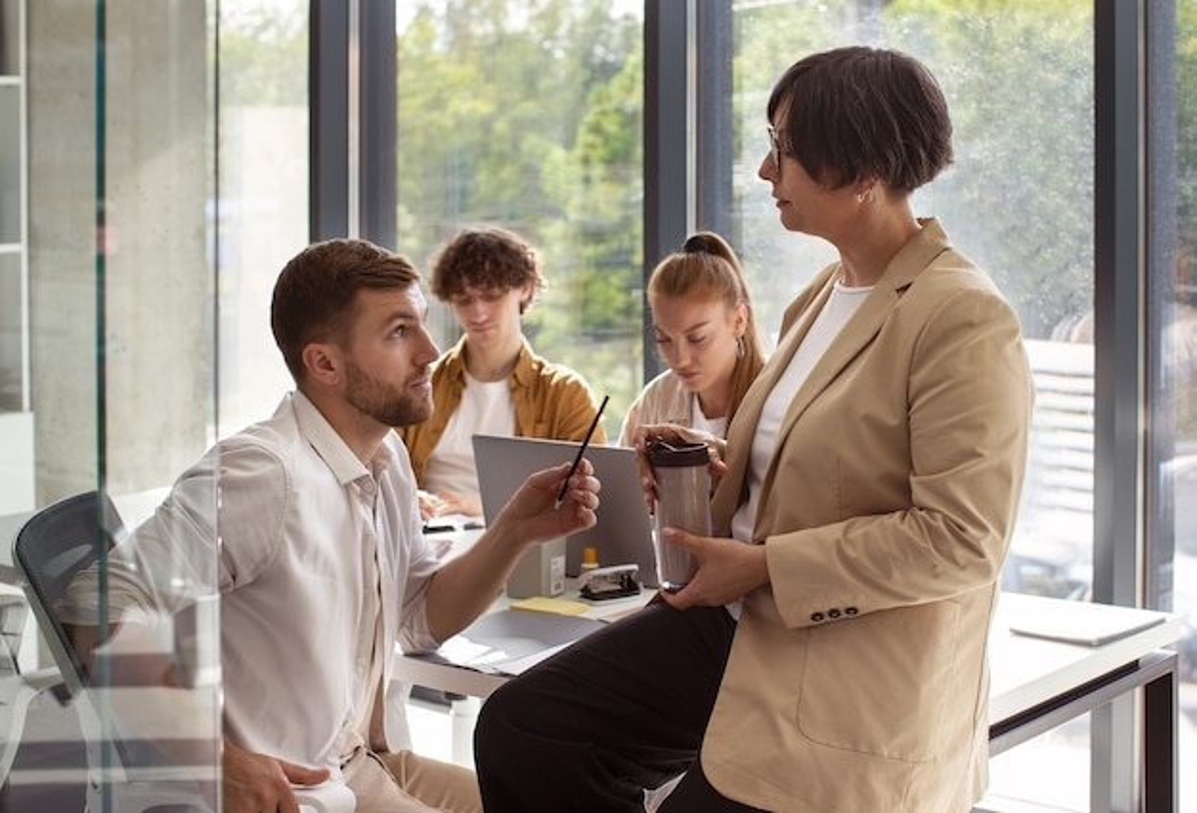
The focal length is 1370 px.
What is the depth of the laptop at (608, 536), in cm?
262.1
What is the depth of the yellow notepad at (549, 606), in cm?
250.6
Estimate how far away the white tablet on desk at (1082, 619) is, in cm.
269.7
